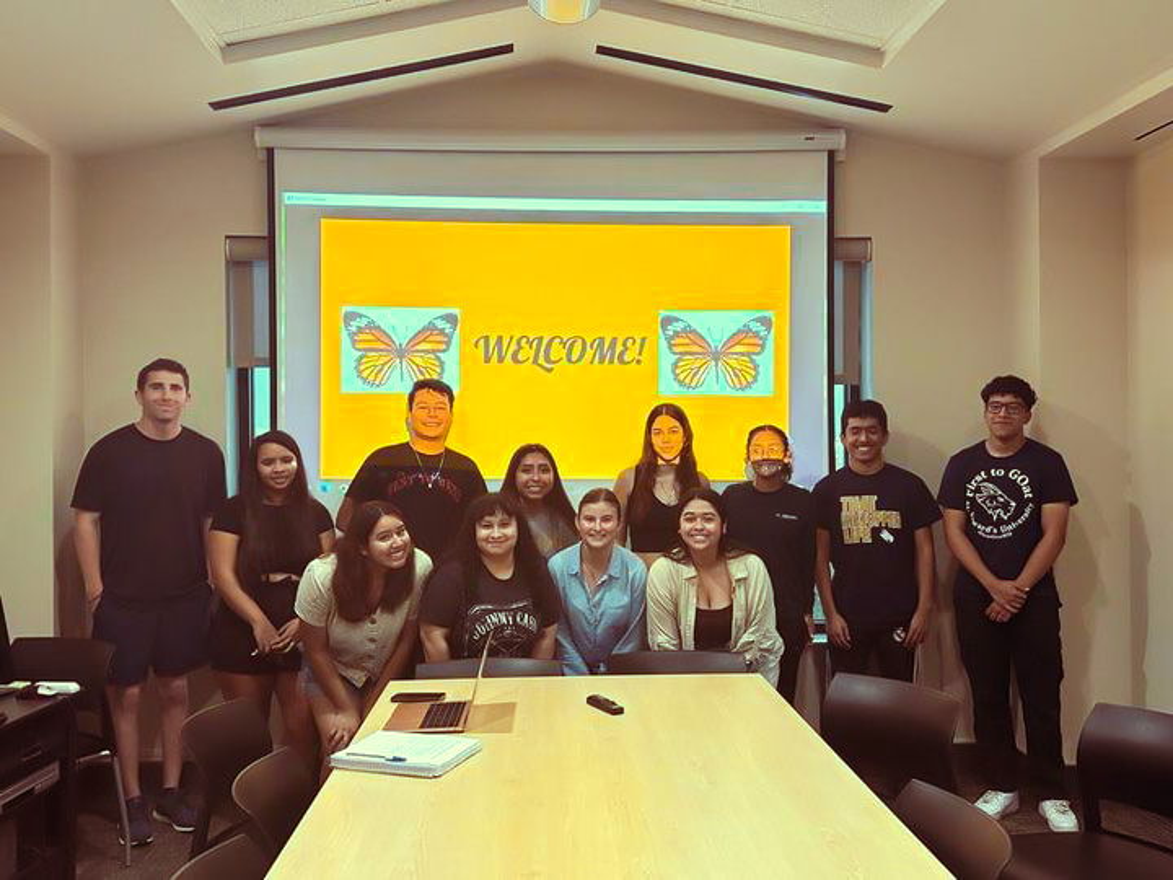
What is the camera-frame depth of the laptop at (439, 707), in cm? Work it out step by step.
Edge pixels: (385, 725), (486, 664)
Actual span across the line of sight ≈ 32.5 cm
Apparent span = √((486 - 385)² + (725 - 664)²) = 118 px
Focal length ≈ 930 px
Depth = focal length · actual span / apparent span = 930 · 32.5 / 118 = 256.1 cm
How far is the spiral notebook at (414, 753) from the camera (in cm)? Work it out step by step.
Edge pixels: (339, 750), (470, 757)
Actual span across the line of sight ≈ 31.8 cm
Apparent span = √((470 - 339)² + (757 - 750)²) = 131 px
Depth = focal length · actual span / apparent span = 930 · 31.8 / 131 = 225.8 cm
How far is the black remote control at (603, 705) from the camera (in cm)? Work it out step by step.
Edge pixels: (587, 696), (624, 713)
Actual span across the line of sight ≈ 11.8 cm
Apparent span = √((624 - 587)² + (713 - 696)²) = 41 px
Depth = focal length · actual span / apparent span = 930 · 11.8 / 41 = 267.7 cm
